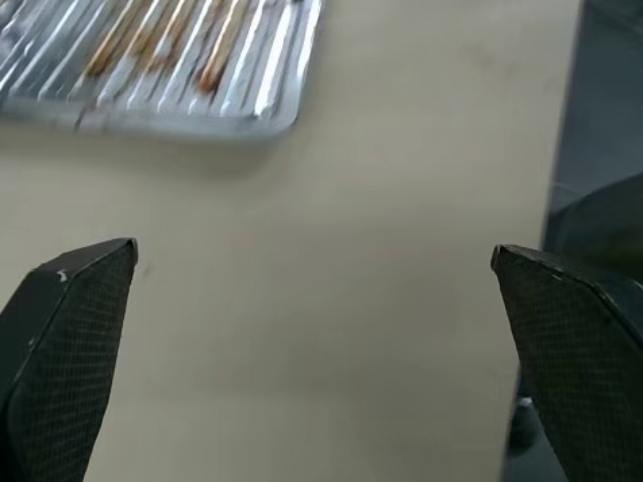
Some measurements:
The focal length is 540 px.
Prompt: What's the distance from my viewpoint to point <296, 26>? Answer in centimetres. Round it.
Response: 23 centimetres.

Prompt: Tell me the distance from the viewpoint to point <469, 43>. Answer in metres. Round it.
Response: 0.23 metres.

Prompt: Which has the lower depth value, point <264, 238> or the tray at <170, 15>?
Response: Point <264, 238>.

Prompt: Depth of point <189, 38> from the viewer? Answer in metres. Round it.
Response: 0.23 metres.

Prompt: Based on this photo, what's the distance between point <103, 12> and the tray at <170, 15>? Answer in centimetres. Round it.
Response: 3 centimetres.

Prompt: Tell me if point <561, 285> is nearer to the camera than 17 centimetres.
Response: Yep.

